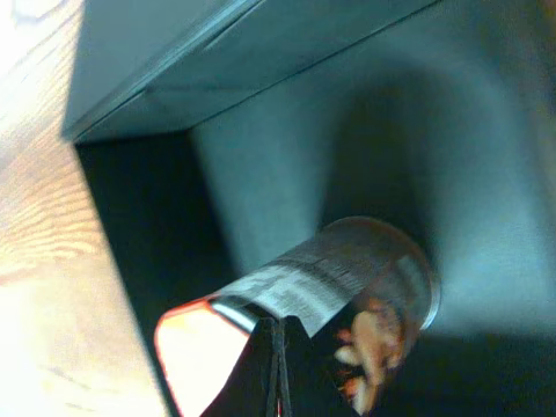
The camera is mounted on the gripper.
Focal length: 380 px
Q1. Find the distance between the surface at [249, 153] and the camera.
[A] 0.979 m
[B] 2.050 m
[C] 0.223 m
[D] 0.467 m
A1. C

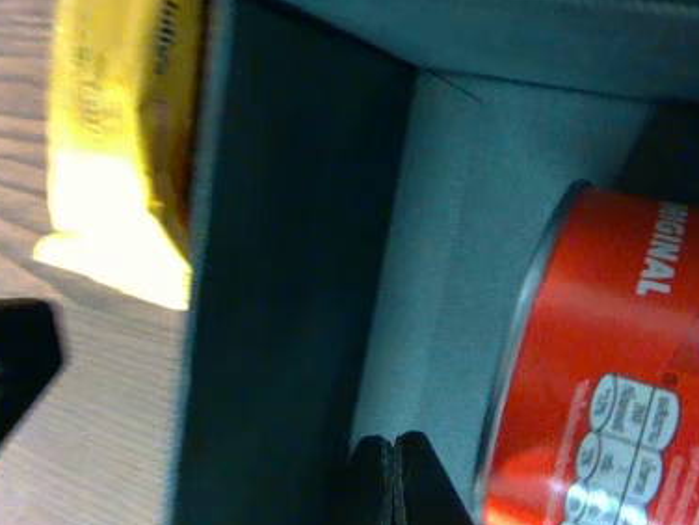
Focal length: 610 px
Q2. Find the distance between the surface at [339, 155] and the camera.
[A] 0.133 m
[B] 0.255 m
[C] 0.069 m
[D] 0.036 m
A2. A

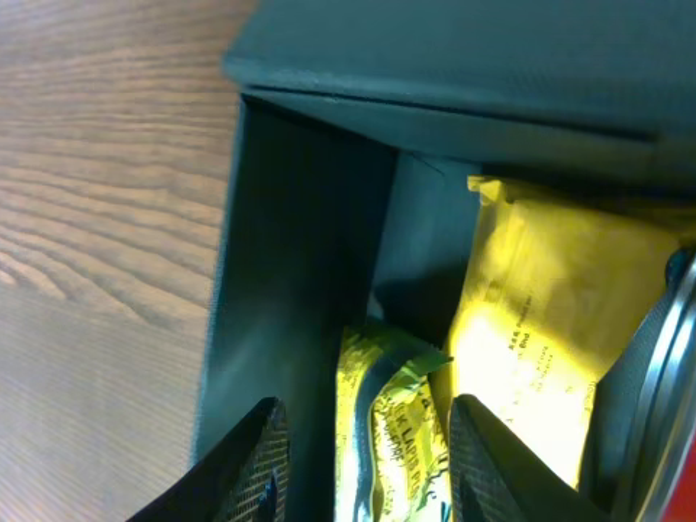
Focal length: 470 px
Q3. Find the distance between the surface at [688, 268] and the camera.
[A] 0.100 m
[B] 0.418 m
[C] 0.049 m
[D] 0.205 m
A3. A

